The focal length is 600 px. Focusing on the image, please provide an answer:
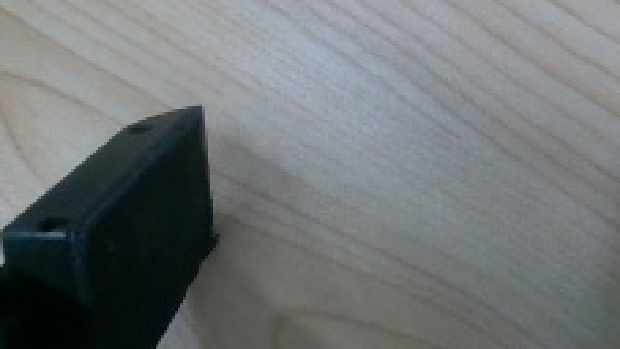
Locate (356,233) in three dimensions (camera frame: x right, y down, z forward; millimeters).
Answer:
(8, 10, 102)

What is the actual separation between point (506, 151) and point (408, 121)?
0.02m

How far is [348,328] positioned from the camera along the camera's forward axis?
96mm

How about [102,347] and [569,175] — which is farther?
[569,175]

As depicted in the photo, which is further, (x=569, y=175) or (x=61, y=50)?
(x=61, y=50)

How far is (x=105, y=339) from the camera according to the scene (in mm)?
68

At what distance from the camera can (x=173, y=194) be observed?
0.08m

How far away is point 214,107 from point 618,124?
76mm

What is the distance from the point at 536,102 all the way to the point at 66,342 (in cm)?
8.4

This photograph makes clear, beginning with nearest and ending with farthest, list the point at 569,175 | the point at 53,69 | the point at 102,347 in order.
the point at 102,347, the point at 569,175, the point at 53,69

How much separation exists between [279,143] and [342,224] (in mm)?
20

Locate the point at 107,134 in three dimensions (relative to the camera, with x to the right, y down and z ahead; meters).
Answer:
(-0.037, -0.008, 0.115)

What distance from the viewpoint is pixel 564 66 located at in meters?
0.11

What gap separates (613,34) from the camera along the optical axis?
0.362 feet

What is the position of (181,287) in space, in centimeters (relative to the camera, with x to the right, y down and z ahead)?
(-1.7, 1.5, 8.6)

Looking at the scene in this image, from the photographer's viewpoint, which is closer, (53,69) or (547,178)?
(547,178)

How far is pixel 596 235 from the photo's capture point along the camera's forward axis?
96mm

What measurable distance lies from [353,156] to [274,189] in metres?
0.01

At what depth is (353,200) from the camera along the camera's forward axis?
10.4cm

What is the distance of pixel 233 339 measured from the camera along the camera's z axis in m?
0.10

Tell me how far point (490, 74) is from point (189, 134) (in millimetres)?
59

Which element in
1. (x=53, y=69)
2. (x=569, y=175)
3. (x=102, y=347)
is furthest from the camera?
(x=53, y=69)

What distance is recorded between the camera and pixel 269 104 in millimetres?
114
